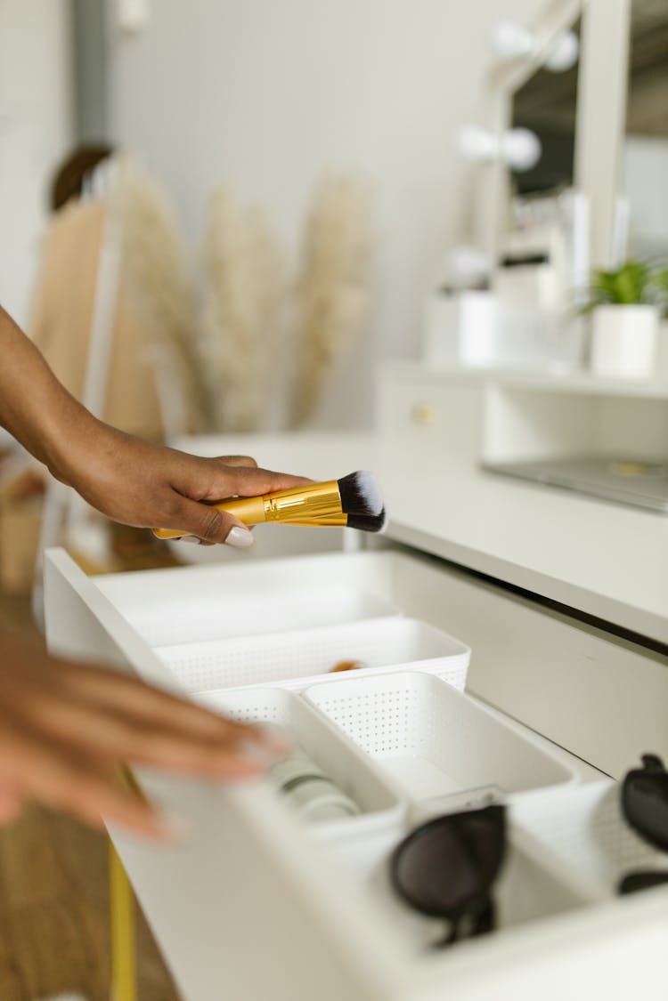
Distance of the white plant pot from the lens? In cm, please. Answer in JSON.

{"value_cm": 150.9}

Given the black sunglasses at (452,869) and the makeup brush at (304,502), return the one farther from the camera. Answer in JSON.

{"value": "makeup brush"}

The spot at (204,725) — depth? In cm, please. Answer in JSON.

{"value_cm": 68.6}

